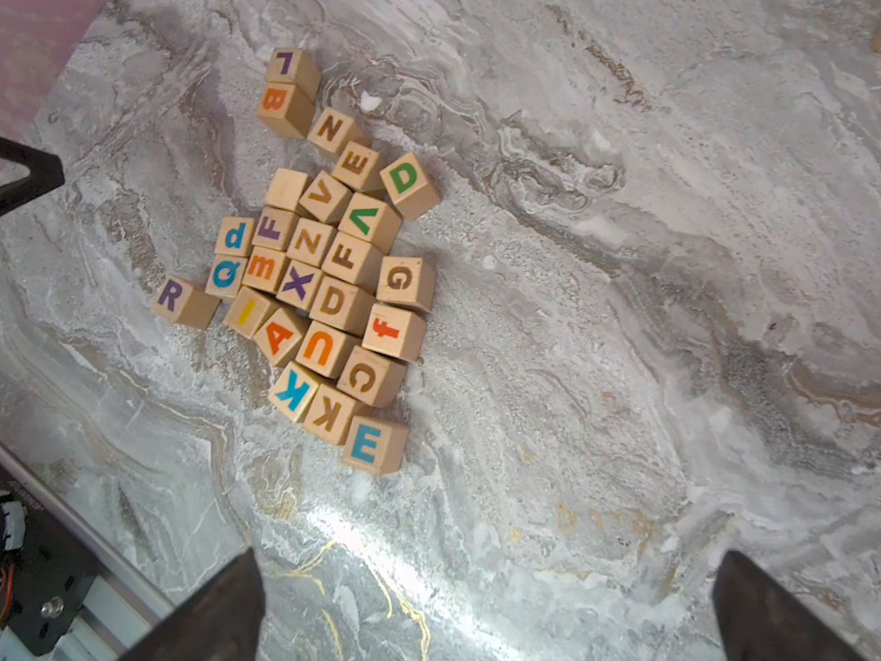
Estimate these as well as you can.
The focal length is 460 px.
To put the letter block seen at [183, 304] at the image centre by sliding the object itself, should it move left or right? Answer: right
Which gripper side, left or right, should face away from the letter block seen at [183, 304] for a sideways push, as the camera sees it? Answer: right
